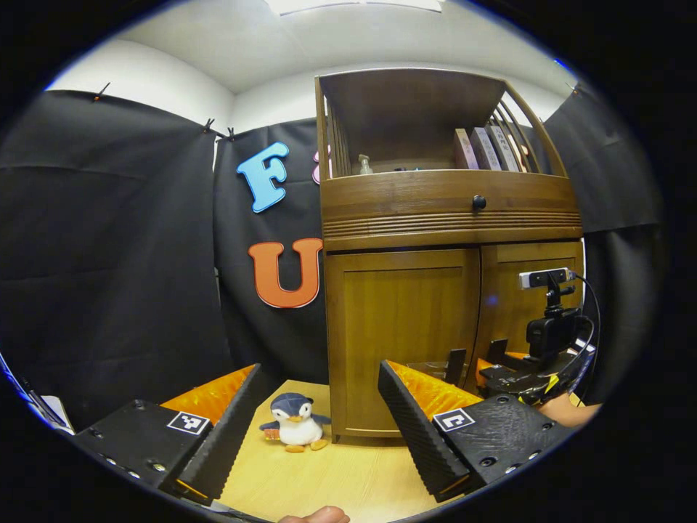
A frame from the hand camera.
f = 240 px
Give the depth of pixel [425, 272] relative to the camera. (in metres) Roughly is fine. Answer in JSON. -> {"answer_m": 0.36}
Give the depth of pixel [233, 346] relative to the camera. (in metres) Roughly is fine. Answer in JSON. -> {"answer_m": 0.83}
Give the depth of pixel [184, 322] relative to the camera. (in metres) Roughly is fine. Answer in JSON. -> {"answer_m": 0.64}
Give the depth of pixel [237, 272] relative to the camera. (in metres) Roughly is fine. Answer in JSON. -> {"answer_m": 0.83}
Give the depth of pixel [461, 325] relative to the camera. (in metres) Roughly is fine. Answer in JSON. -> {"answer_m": 0.36}
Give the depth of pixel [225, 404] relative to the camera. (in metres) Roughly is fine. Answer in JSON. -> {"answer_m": 0.08}
